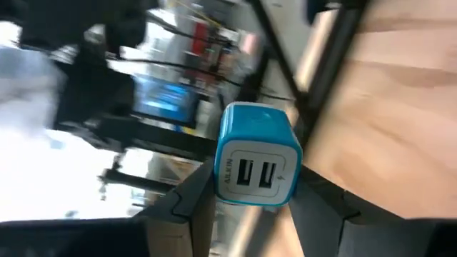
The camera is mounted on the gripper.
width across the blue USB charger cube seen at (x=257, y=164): 3.2 cm
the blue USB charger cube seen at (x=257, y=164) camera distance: 8.8 cm
